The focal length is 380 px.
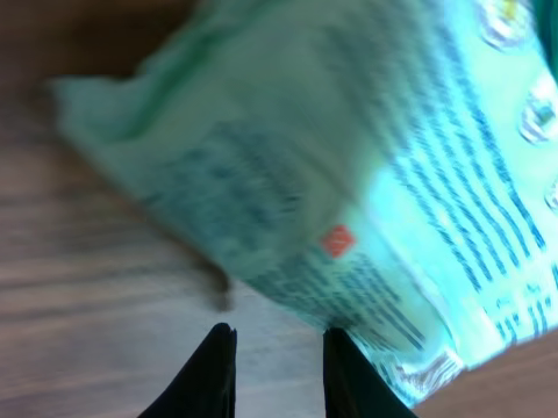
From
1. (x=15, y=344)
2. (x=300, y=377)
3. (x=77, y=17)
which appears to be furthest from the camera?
(x=300, y=377)

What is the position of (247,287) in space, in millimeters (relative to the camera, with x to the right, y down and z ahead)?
(-9, 21, 103)

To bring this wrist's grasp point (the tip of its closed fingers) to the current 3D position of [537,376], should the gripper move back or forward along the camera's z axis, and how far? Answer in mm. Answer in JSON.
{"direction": "forward", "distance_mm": 48}

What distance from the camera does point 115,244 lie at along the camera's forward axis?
0.092 meters

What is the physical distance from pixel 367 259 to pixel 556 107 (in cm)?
5.3

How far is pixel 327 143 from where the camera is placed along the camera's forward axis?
7.5 cm

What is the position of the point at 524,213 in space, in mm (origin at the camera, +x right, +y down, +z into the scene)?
(58, 1, 87)

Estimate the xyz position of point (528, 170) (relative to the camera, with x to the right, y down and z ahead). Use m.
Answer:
(0.056, -0.009, 0.083)

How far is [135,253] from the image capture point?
0.094 meters

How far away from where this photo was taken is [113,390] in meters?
0.112

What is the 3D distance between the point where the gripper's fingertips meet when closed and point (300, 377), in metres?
0.034

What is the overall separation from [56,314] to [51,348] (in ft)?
0.040

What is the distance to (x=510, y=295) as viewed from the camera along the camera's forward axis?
0.096m

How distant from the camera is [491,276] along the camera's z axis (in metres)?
0.092

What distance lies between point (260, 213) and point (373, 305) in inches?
1.40

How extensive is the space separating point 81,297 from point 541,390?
17.1cm

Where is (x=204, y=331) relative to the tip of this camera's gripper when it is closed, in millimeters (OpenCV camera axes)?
(-24, 0, 13)

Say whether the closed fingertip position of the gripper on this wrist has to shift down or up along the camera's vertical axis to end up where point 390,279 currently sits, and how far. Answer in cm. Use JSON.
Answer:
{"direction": "up", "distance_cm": 1.8}

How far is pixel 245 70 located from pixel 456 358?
3.55 inches

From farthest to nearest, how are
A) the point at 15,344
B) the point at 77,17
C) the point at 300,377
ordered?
the point at 300,377
the point at 15,344
the point at 77,17

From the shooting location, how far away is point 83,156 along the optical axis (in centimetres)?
8.2

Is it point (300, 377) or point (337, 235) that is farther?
point (300, 377)

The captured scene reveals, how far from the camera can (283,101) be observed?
7.3 cm

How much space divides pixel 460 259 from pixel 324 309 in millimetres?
35

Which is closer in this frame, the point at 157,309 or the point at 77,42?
the point at 77,42

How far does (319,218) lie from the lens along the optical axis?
0.263 feet
